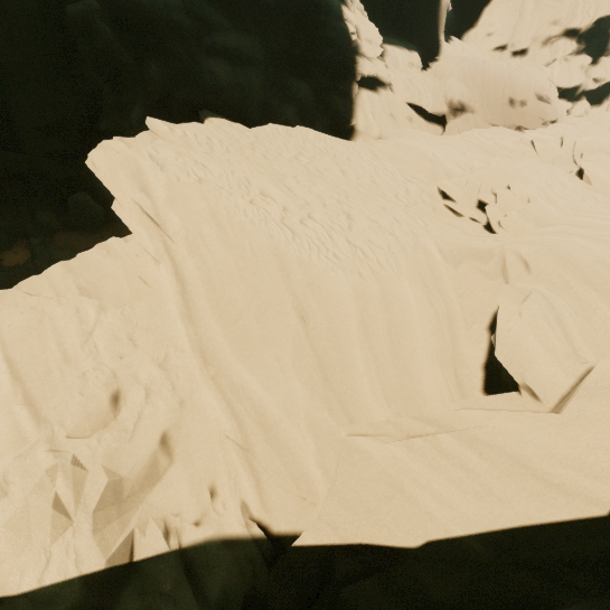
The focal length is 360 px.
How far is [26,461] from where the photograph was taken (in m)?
4.79

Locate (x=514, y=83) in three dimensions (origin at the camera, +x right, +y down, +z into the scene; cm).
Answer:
(1791, -1889, 3058)

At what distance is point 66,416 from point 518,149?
20.9 metres

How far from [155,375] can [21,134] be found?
15.8 meters

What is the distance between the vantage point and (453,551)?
13.2 feet

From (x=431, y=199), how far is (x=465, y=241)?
453 cm

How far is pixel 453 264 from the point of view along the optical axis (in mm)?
9314

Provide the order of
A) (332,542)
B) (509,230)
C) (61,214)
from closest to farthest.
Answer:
1. (332,542)
2. (509,230)
3. (61,214)

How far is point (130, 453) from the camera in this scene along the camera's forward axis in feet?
18.1

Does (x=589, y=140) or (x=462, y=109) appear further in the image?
(x=462, y=109)

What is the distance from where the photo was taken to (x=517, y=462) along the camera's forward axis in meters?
4.66

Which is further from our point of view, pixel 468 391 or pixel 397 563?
pixel 468 391

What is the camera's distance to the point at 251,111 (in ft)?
57.5

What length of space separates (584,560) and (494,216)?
9772mm

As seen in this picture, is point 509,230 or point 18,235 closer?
point 509,230

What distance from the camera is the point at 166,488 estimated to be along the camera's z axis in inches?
225

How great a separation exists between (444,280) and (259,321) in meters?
4.94

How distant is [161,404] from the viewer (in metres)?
6.09

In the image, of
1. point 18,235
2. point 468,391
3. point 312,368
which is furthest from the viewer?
point 18,235

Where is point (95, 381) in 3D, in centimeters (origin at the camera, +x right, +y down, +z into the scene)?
(-335, 123, 580)

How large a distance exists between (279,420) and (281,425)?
11 centimetres

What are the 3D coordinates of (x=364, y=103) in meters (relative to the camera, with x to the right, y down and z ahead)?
(3.68, -12.36, 22.25)

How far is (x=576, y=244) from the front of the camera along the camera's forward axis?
7.62 m
